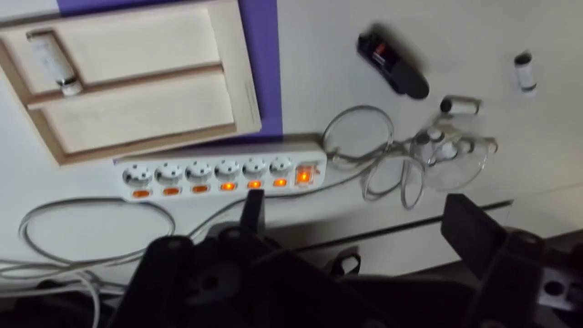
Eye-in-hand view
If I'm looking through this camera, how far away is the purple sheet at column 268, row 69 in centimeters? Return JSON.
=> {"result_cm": 47.8}
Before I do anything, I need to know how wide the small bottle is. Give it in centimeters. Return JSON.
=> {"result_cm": 2.9}
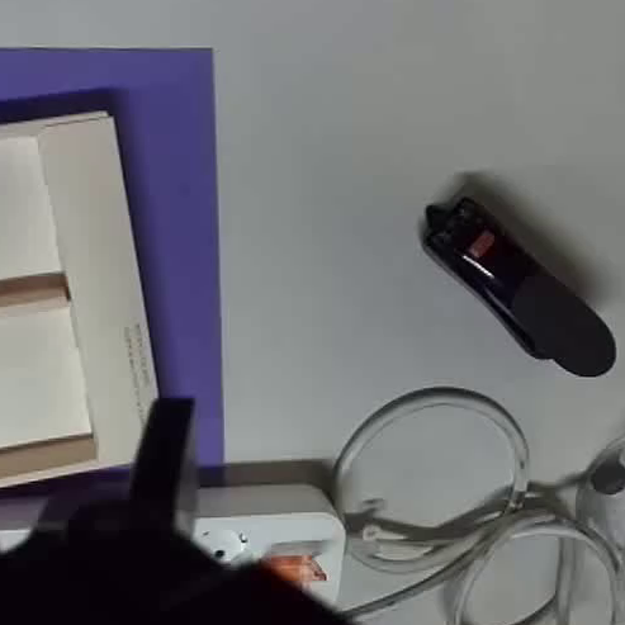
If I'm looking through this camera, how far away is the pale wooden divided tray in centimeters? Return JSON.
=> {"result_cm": 47.1}
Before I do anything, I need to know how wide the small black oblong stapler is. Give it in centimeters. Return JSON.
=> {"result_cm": 3.7}
